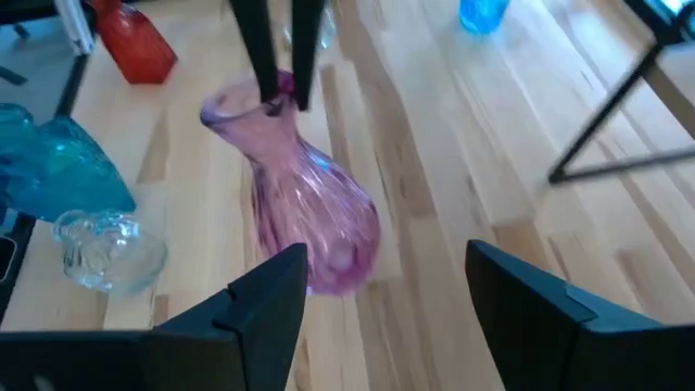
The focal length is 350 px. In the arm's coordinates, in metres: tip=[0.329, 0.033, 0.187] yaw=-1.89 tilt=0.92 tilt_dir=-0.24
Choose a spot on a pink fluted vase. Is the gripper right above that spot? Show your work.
Pink fluted vase: pixel (315, 211)
Spot straight below the gripper: (393, 351)
Error right in the image: about -0.030 m
Error up in the image: about 0.031 m
Image right, in the arm's axes = (cos(yaw), sin(yaw)) = (cos(-1.89), sin(-1.89)) = (-0.314, -0.949)
Image up, in the arm's axes = (-sin(yaw), cos(yaw)) = (0.949, -0.314)
Move = error right * image right + error up * image up = -0.030 * (-0.314, -0.949) + 0.031 * (0.949, -0.314) = (0.039, 0.019) m
Goal = tip + move = (0.329, 0.033) + (0.039, 0.019) = (0.368, 0.052) m
Length of the move = sqrt(0.039^2 + 0.019^2) = 0.043 m
Lined up (within 0.02 m)? 0.043 >= 0.02, so no
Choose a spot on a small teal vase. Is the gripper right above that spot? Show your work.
Small teal vase: pixel (59, 174)
Spot straight below the gripper: (393, 351)
Error right in the image: about -0.256 m
Error up in the image: about 0.116 m
Image right, in the arm's axes = (cos(yaw), sin(yaw)) = (cos(-1.89), sin(-1.89)) = (-0.314, -0.949)
Image up, in the arm's axes = (-sin(yaw), cos(yaw)) = (0.949, -0.314)
Move = error right * image right + error up * image up = -0.256 * (-0.314, -0.949) + 0.116 * (0.949, -0.314) = (0.190, 0.207) m
Goal = tip + move = (0.329, 0.033) + (0.190, 0.207) = (0.519, 0.240) m
Length of the move = sqrt(0.190^2 + 0.207^2) = 0.281 m
Lined up (within 0.02 m)? 0.281 >= 0.02, so no
